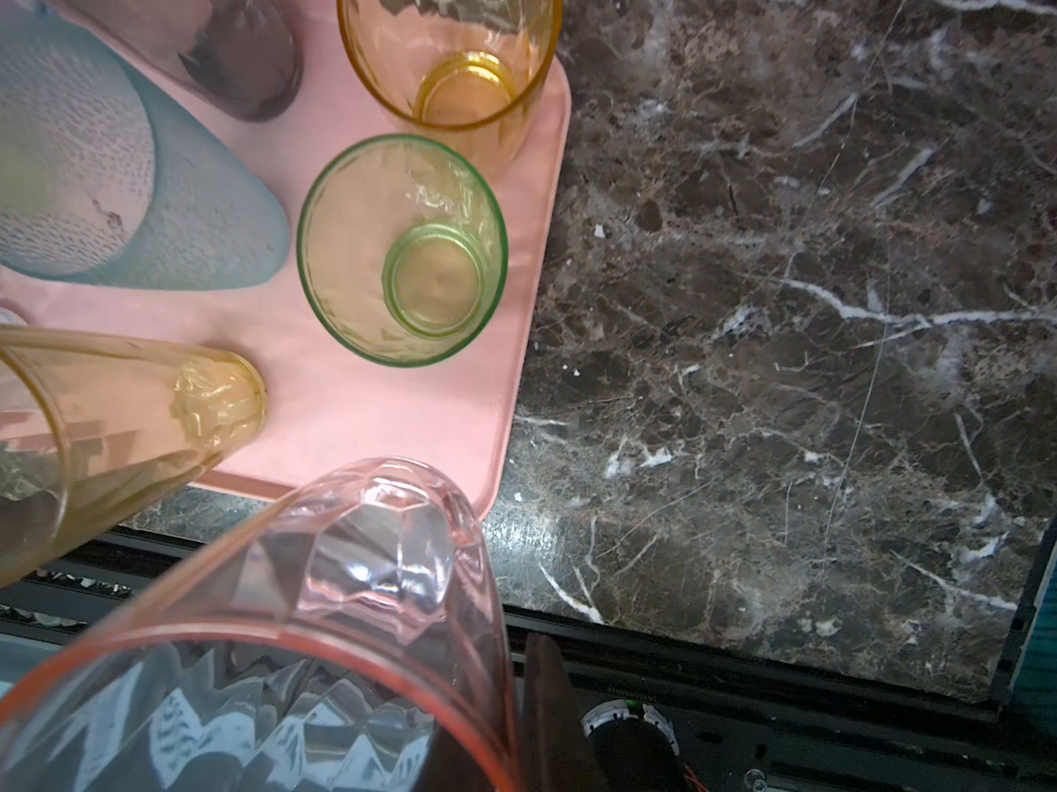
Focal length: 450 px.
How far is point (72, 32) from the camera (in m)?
0.14
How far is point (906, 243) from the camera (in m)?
0.26
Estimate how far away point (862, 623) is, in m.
0.29
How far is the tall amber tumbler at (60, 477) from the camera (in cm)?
15.1
